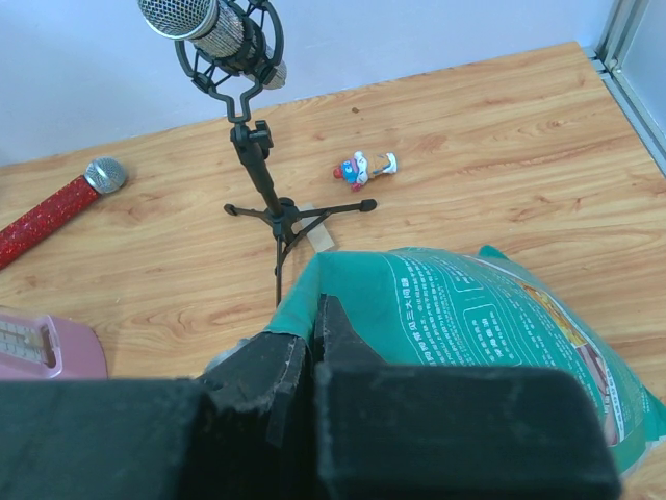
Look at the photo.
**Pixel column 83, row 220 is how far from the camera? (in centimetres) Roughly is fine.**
64 centimetres

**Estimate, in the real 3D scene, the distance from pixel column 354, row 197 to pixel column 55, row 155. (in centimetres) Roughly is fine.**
51 centimetres

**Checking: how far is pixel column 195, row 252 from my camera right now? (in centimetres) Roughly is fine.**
58 centimetres

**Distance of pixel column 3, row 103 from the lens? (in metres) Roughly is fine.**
0.64 metres

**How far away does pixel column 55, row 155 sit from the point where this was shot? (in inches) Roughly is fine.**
29 inches

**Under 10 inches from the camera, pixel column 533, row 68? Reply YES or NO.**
NO

